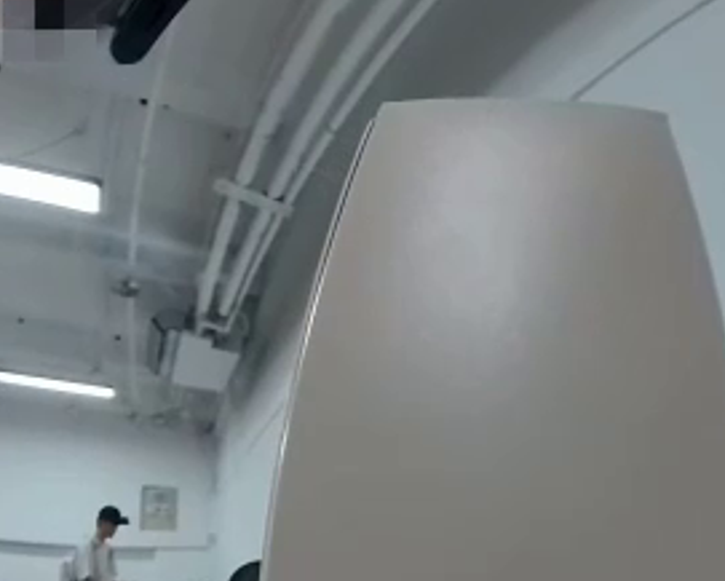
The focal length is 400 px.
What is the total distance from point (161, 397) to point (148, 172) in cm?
292.1

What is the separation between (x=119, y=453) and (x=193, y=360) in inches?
90.23

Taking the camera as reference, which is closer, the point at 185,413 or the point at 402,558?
the point at 402,558

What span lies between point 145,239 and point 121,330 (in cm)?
129.1

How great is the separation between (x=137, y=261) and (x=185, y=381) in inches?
45.47

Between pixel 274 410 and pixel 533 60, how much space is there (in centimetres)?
267.0

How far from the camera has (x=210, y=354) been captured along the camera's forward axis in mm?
3534

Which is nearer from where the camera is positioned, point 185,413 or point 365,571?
point 365,571

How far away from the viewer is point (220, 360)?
362.4 centimetres

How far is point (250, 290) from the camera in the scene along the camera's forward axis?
3913 mm

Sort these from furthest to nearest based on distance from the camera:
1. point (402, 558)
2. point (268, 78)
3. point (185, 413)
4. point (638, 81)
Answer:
point (185, 413) > point (268, 78) > point (638, 81) > point (402, 558)

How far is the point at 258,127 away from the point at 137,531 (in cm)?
474.6

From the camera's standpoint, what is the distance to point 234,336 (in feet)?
12.184

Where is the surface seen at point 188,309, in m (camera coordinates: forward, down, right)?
(3.729, 0.113, -1.539)

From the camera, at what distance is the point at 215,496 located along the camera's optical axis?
4.936 m

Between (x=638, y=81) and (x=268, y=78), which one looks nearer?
(x=638, y=81)

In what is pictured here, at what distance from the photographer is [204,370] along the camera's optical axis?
146.59 inches

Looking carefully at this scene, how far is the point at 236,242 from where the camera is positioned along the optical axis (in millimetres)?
3167

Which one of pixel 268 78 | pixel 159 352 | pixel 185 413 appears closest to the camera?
pixel 268 78

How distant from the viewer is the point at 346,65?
158.1 cm

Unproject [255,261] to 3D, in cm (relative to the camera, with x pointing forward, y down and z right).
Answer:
(253.6, -18.2, -62.7)

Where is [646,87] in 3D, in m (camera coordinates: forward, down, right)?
(0.798, -0.524, 0.602)

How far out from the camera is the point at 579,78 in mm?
1019
